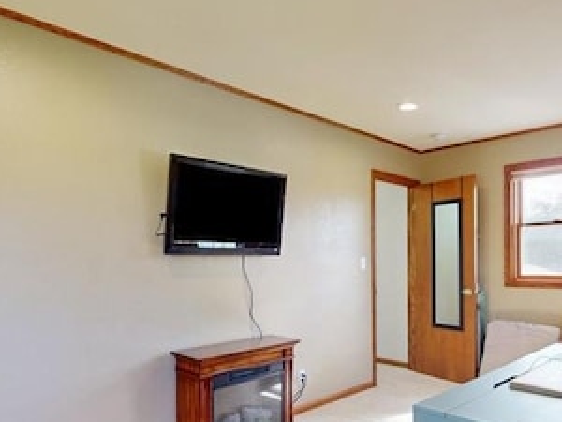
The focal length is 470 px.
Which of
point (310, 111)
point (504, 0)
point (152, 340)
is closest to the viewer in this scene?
point (504, 0)

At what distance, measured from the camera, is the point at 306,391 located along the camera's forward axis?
392 cm

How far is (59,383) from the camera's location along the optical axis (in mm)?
2630

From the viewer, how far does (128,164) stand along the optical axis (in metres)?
3.05

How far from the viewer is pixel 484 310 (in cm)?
465

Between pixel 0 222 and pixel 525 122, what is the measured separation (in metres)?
4.11

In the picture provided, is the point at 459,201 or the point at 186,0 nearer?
the point at 186,0

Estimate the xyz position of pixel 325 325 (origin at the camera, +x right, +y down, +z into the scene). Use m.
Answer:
(0.42, 1.05, 4.17)

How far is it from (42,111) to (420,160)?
13.0 ft

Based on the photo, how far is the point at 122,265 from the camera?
2951 mm

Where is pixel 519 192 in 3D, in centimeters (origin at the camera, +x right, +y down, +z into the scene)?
(241, -18, 454)

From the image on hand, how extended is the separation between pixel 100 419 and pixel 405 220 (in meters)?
4.05

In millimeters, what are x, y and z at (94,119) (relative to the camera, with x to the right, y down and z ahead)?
(-1071, -518, 2942)

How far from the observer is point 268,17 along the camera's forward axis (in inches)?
101

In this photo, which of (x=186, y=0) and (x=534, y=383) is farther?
(x=186, y=0)

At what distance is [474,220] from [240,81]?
8.96 feet

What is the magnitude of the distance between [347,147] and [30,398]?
127 inches

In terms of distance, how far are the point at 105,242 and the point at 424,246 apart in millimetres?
3492

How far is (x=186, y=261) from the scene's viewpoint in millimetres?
3257

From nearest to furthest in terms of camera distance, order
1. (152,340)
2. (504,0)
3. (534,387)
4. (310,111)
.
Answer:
(534,387) < (504,0) < (152,340) < (310,111)

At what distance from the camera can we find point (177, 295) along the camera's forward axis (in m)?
3.19

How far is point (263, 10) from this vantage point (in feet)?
8.18

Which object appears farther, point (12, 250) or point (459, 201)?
point (459, 201)
